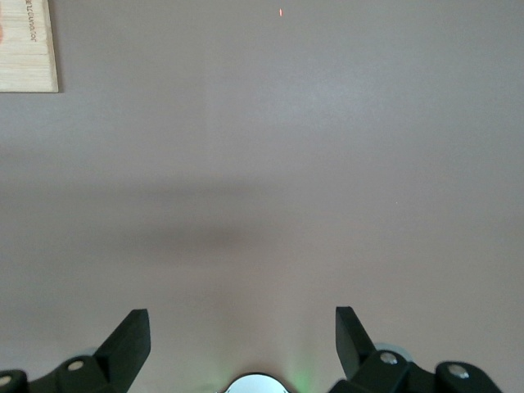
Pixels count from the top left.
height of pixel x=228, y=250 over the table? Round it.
0 cm.
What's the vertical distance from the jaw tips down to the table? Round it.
47 cm.
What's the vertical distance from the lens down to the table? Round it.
61 cm.
